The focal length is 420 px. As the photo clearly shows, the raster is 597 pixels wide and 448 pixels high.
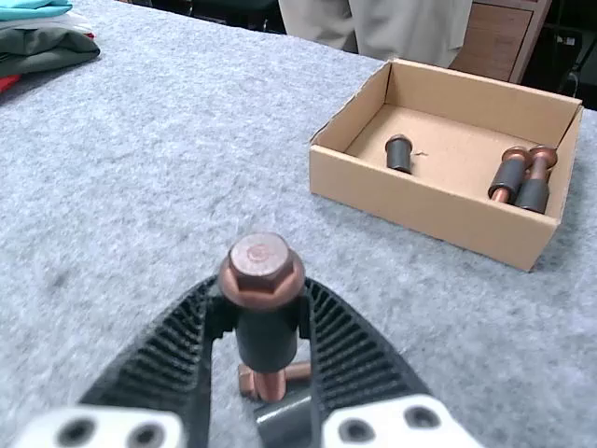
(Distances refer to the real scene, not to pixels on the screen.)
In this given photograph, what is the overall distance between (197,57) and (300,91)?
0.464 feet

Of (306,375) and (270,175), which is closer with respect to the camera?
(306,375)

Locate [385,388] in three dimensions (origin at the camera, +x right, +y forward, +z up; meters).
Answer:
(0.019, 0.088, -0.036)

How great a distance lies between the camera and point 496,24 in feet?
3.441

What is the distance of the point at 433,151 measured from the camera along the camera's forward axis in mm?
337

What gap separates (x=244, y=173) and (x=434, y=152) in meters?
0.151

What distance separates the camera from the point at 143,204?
1.018 ft

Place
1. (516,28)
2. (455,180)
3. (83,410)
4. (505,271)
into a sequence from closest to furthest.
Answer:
(83,410), (505,271), (455,180), (516,28)

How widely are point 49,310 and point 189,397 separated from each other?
211 millimetres

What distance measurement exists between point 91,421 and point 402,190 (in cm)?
22.5

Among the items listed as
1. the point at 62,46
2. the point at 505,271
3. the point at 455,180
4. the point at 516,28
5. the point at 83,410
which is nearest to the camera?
the point at 83,410

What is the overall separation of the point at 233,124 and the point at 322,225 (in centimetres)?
14.6

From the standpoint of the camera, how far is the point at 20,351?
23.5cm

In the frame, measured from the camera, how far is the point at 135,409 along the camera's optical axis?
0.079m

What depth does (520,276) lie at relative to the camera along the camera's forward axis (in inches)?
9.87

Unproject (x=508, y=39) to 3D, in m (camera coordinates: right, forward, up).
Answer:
(0.535, 1.060, 0.441)

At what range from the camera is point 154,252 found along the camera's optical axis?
278 mm

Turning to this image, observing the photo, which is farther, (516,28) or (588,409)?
(516,28)

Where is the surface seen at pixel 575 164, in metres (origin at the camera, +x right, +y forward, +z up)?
(0.212, 0.320, 0.039)

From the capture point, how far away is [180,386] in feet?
0.283

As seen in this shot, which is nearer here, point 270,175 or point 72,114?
point 270,175

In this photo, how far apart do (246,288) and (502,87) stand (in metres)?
0.310

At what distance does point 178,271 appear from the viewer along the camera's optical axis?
26.6 cm
